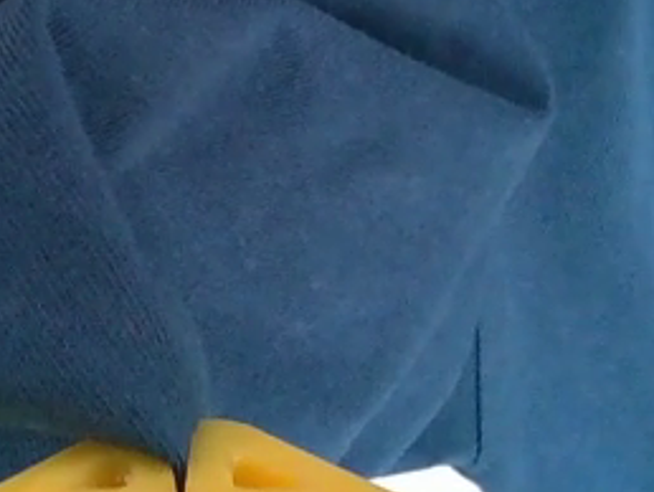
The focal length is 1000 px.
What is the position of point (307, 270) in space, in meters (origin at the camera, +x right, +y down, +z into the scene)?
(-0.003, 0.004, 0.161)

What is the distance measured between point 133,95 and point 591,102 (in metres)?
0.105

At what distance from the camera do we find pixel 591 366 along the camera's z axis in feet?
0.778

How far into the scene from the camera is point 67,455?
0.083 m

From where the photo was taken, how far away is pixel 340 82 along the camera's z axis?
0.152 meters

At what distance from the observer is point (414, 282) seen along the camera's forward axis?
179mm

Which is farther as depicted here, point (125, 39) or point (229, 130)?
point (229, 130)

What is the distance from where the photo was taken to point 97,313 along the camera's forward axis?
97mm

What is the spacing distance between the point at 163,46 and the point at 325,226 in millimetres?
47

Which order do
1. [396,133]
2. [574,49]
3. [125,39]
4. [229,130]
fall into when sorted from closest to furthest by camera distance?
[125,39]
[229,130]
[396,133]
[574,49]

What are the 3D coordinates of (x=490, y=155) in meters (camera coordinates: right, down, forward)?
(0.028, -0.016, 0.180)

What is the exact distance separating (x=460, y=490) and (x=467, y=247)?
0.225ft

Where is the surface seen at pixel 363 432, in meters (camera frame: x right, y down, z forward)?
(0.006, 0.033, 0.191)

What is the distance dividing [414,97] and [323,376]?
4.8 cm

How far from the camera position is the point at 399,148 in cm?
16.5

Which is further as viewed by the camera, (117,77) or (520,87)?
(520,87)

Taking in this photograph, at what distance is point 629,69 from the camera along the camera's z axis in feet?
0.644

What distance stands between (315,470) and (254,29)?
0.236ft

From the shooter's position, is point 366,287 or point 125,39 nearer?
point 125,39

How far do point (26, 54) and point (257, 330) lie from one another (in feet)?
0.220

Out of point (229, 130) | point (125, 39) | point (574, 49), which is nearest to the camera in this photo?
point (125, 39)

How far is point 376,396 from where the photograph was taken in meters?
0.180

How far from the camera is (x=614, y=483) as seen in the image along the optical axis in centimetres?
26.6
